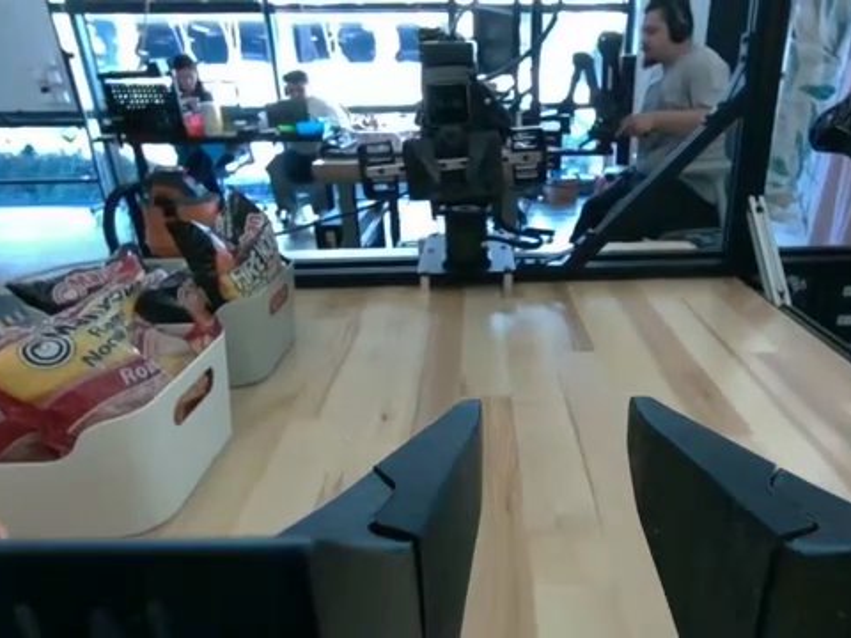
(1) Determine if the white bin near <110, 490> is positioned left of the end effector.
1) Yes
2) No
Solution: 1
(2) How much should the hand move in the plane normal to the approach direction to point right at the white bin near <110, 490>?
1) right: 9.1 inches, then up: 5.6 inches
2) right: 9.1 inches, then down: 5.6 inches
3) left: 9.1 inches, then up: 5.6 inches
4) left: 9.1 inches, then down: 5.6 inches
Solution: 4
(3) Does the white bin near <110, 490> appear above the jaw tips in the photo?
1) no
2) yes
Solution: 1
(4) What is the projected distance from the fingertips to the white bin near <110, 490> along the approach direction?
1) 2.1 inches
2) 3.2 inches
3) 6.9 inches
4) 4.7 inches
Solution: 3
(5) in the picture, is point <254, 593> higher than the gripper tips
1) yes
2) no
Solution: 2
